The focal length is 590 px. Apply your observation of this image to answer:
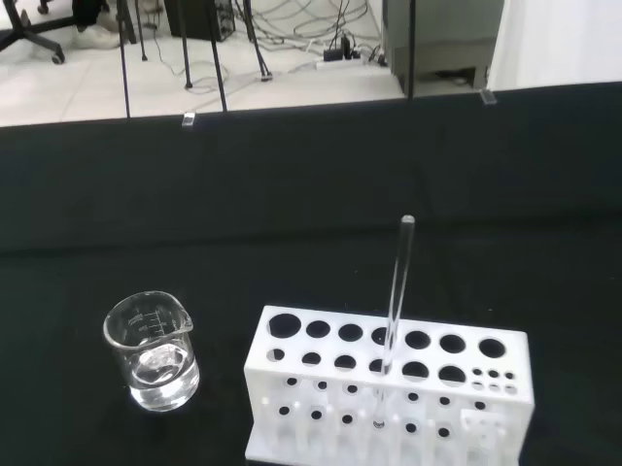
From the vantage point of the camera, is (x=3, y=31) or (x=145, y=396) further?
(x=3, y=31)

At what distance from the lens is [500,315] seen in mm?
628

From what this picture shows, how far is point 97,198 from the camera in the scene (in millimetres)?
826

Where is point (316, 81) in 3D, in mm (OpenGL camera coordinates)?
(11, 676, -2620)

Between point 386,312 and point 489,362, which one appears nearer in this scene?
point 489,362

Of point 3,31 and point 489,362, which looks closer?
point 489,362

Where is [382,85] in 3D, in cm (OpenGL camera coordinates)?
(29.3, 63.5, -254.5)

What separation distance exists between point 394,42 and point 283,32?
0.908 metres

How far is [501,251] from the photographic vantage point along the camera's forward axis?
0.701 meters

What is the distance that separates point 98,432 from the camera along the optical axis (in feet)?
1.798

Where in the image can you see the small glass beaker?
[152,352]

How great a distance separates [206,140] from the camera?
93.0cm

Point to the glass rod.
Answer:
(398, 292)

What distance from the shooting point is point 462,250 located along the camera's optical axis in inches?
27.78

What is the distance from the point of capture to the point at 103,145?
933 mm

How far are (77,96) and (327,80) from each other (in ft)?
3.636

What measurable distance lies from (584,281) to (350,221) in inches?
10.96

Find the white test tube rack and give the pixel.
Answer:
(389, 393)

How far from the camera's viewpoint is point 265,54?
2848 millimetres

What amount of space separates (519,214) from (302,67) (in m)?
2.133
